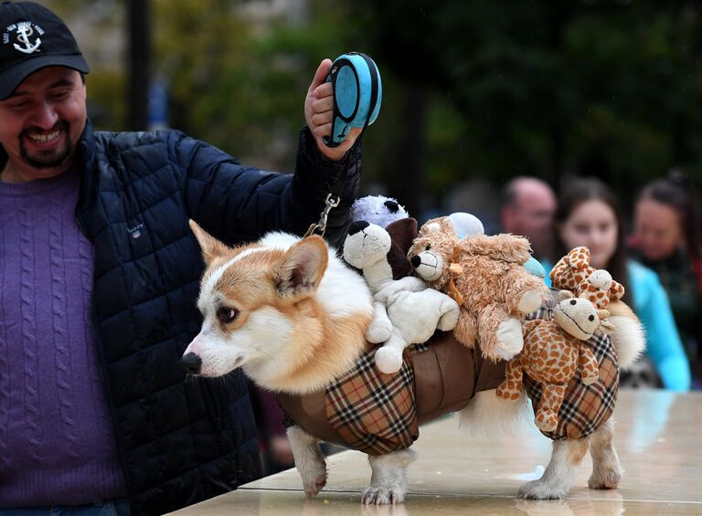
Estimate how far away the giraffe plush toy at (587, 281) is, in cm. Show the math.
Edge pixels: (560, 259), (607, 308)
True size ≈ 19.7 cm
Size in pixels = √((607 − 560)² + (308 − 259)²) = 68 px
Focal length ≈ 2220 px
Distance = focal length × true size ÷ size in pixels = 2220 × 19.7 ÷ 68 = 643.1 cm
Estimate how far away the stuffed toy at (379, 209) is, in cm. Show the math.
Edge pixels: (353, 204), (408, 217)
True size ≈ 17.4 cm
Size in pixels = √((408 − 353)² + (217 − 204)²) = 57 px
Distance = focal length × true size ÷ size in pixels = 2220 × 17.4 ÷ 57 = 677.7 cm
